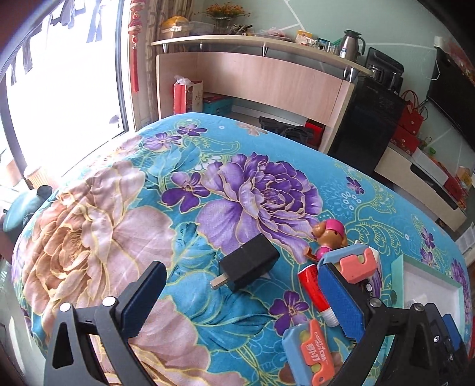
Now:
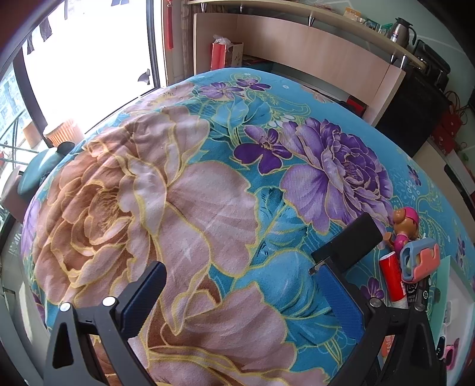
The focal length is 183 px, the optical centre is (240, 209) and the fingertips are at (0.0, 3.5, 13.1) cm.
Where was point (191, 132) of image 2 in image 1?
[131, 183]
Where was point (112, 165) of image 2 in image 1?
[77, 212]
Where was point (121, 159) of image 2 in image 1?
[83, 207]
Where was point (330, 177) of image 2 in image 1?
[245, 206]
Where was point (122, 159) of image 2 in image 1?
[83, 207]
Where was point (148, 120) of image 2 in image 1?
[102, 174]
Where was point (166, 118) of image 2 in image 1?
[115, 173]
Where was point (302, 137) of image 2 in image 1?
[224, 174]
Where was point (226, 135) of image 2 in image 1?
[156, 184]
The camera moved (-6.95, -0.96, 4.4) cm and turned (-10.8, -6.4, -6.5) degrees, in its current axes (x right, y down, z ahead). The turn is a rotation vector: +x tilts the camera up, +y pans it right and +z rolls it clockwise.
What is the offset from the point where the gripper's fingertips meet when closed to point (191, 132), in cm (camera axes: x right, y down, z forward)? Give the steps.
Same point in image 1: (131, 183)
Lens distortion: too large to triangulate
Depth by eye ≈ 19.3 cm
Right of the camera ≈ -5.7 cm
Down from the camera ≈ -9.0 cm
Offset = (right, down, depth) − fingertips = (-5.7, -9.0, 19.3) − (0.0, 3.5, 13.1) = (-5.7, -12.5, 6.2) cm
Between the fingers? no
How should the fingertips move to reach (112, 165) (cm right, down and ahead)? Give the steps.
Same point in image 1: (77, 212)
Lens distortion: too large to triangulate
Depth by eye ≈ 15.8 cm
Right of the camera ≈ -13.9 cm
Down from the camera ≈ -4.8 cm
Offset = (right, down, depth) − fingertips = (-13.9, -4.8, 15.8) − (0.0, 3.5, 13.1) = (-13.9, -8.3, 2.7) cm
Between the fingers? no
